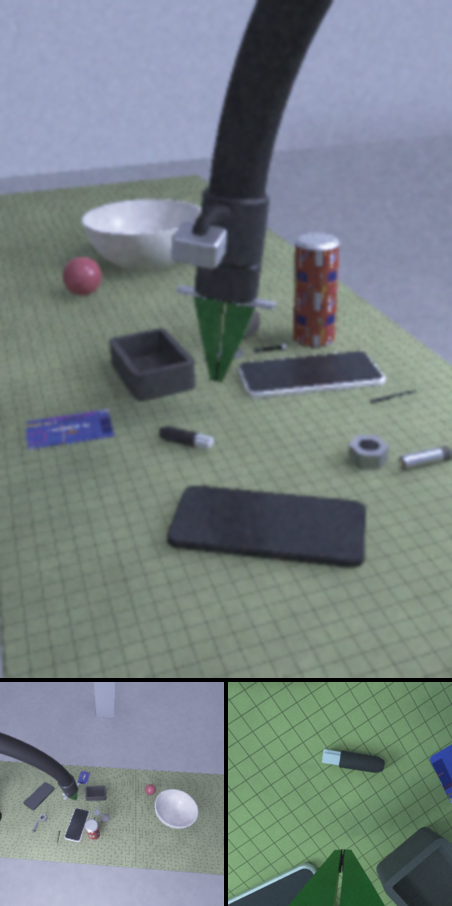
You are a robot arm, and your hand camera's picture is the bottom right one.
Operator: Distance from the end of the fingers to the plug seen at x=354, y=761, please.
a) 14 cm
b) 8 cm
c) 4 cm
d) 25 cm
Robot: b)
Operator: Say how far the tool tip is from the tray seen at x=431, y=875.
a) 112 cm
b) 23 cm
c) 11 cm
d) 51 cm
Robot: c)
